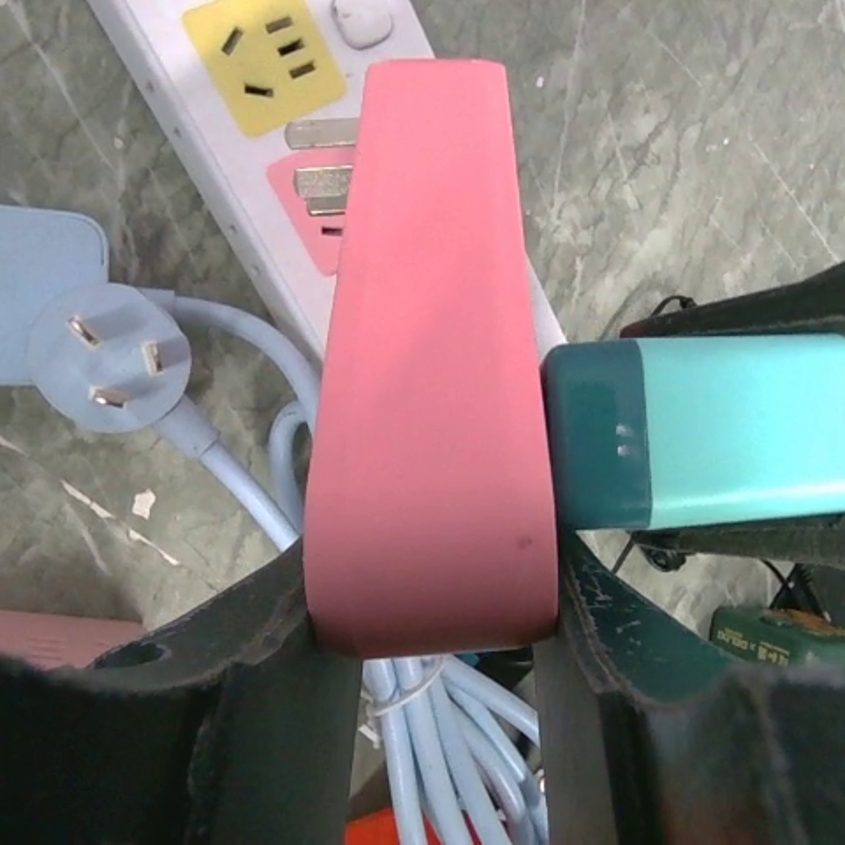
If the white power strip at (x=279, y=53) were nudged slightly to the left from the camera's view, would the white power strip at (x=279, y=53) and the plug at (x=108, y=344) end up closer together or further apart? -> Closer together.
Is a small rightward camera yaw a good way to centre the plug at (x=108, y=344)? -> No.
